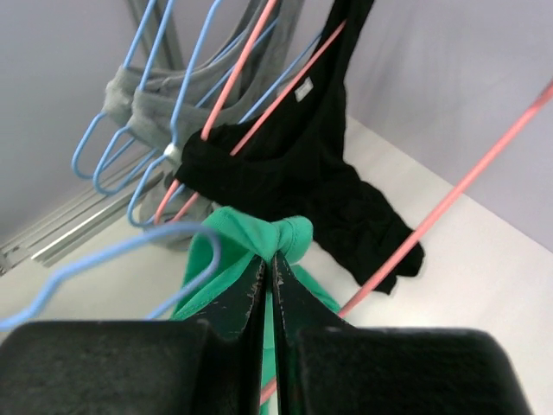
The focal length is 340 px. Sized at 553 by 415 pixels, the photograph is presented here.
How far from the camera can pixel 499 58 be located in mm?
454

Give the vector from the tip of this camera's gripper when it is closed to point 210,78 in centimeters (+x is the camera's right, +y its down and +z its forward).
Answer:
(-6.0, -14.8, 17.8)

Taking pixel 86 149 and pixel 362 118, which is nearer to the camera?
pixel 86 149

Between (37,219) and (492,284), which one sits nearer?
(492,284)

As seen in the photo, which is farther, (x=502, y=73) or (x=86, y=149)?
(x=86, y=149)

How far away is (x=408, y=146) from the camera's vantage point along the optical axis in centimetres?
65.8

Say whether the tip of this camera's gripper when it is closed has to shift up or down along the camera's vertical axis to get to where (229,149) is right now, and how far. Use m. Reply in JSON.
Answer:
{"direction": "up", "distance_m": 0.075}

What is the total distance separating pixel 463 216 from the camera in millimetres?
604

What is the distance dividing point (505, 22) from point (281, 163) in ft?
1.12

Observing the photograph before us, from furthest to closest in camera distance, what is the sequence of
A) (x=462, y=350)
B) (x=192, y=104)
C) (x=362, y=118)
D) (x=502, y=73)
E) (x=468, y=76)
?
1. (x=362, y=118)
2. (x=468, y=76)
3. (x=502, y=73)
4. (x=192, y=104)
5. (x=462, y=350)

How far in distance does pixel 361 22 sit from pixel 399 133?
0.33 meters

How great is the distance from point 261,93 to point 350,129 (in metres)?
0.33

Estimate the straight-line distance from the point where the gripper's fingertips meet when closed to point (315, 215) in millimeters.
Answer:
407

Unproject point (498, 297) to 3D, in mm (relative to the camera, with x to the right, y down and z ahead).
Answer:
(352, 139, 532)

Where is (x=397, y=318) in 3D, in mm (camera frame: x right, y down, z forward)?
(182, 163, 509)

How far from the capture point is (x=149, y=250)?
0.54 metres

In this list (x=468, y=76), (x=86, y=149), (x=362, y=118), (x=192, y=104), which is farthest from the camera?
(x=362, y=118)

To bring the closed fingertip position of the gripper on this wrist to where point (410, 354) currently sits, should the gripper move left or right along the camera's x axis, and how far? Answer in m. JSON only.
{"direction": "right", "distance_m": 0.017}

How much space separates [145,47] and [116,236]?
297 mm

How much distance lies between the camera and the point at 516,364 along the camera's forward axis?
0.48 metres

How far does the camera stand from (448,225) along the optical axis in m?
0.59

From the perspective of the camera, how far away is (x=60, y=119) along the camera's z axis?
509 mm

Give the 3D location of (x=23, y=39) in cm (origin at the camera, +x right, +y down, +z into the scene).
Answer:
(-30.7, -20.8, 40.7)

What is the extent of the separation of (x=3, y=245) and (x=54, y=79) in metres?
0.29

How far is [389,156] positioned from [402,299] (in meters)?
0.28

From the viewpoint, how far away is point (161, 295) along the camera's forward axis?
50.9 cm

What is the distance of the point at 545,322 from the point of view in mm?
516
